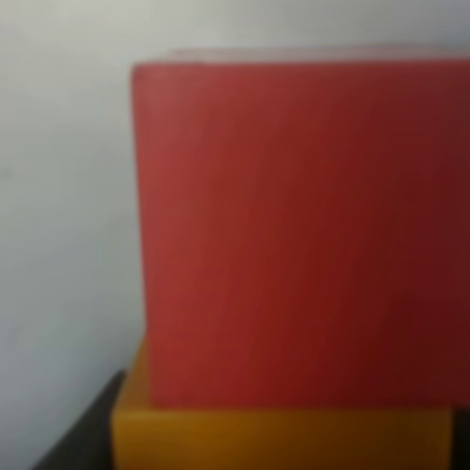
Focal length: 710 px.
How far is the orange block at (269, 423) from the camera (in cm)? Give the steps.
True size ≈ 4.4 cm
Edge pixels: (111, 423), (451, 423)
Size in the image = 451 − 111 = 340 px
Depth = focal length × true size / size in the image = 710 × 4.4 / 340 = 9.2 cm
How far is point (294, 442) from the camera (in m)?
0.093
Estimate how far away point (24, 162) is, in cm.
11.8
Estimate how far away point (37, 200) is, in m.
0.120
